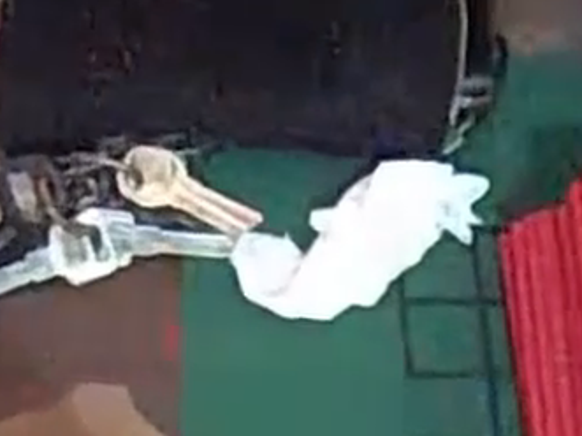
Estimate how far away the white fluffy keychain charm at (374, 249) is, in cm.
49.4
